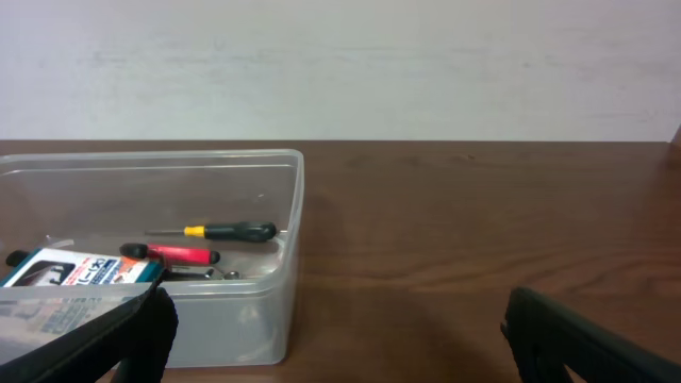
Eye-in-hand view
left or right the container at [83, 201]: left
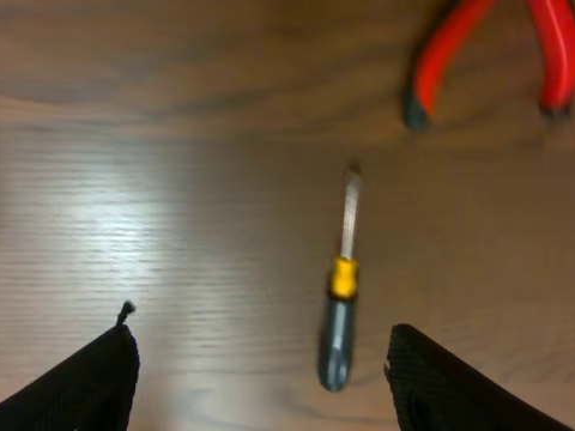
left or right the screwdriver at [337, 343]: right
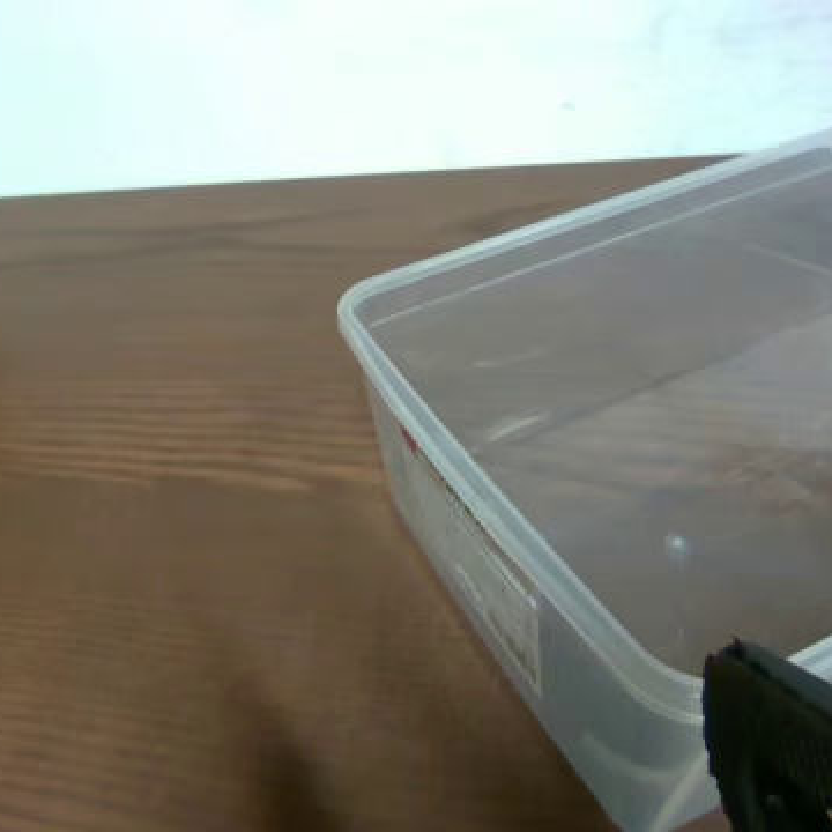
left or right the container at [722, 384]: right
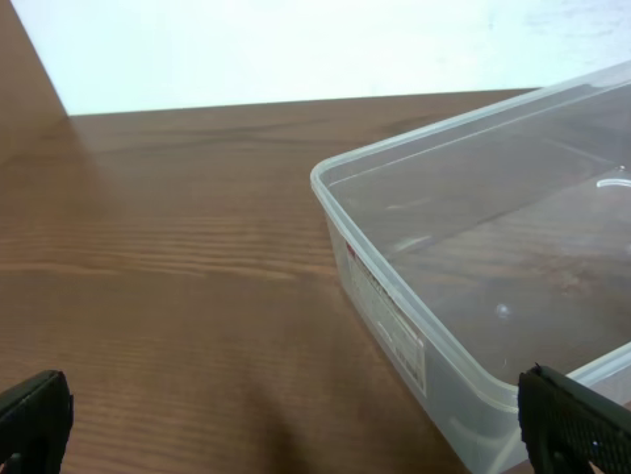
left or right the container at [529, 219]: right
